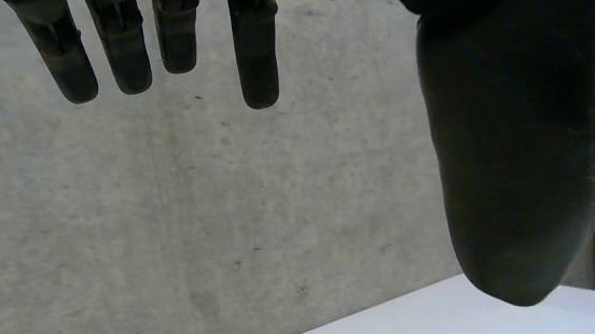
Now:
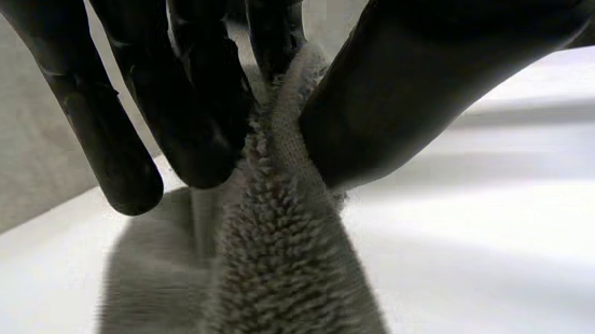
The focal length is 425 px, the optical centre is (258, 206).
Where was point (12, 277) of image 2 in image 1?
out of view
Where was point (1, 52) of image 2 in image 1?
[174, 213]
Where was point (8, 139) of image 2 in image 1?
[156, 298]
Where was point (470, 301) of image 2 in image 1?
out of view
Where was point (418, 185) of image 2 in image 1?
out of view
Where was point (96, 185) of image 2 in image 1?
out of view
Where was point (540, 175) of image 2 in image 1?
out of view
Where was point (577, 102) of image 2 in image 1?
out of view
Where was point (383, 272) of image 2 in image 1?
out of view
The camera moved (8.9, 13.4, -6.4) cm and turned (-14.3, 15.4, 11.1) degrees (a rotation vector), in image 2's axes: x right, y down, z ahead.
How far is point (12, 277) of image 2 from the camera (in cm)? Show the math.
Same point in image 1: out of view, so can't triangulate
Estimated depth ≈ 52.7 cm
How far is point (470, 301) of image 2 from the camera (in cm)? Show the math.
Same point in image 1: out of view, so can't triangulate
Estimated depth ≈ 28.0 cm
